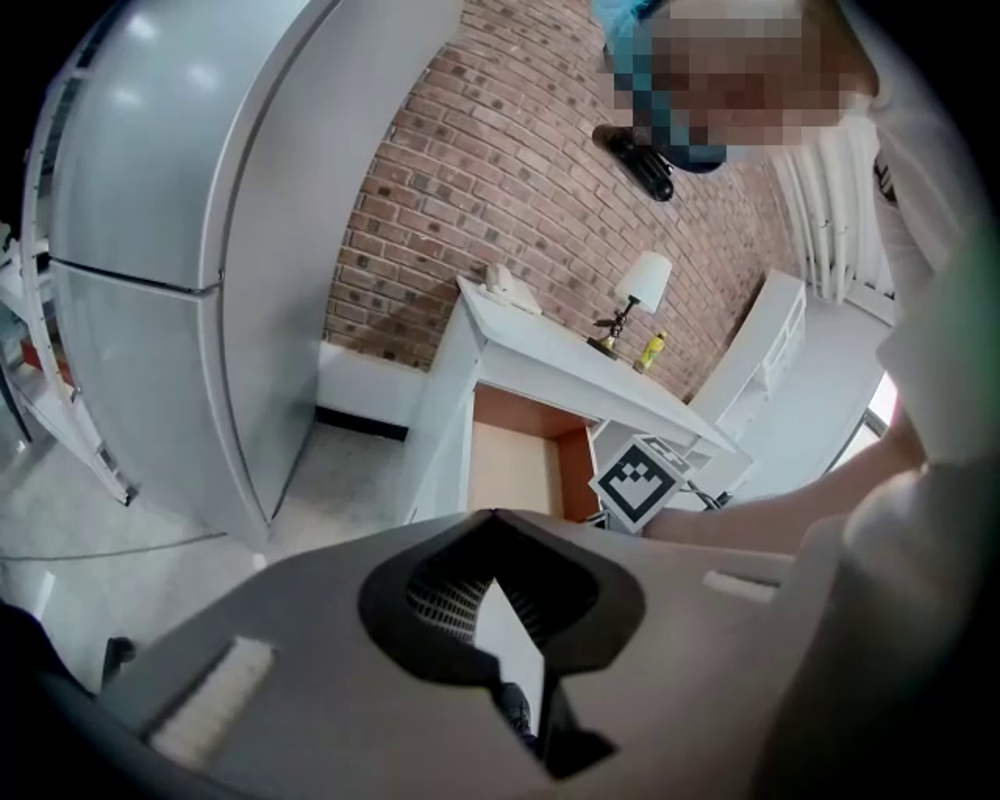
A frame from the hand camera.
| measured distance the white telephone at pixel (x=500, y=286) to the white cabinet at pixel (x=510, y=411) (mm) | 362 |
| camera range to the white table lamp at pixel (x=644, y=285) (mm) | 647 |
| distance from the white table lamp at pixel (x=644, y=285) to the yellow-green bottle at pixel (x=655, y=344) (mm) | 373 |
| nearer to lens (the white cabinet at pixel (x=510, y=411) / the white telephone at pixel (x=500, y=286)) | white cabinet |
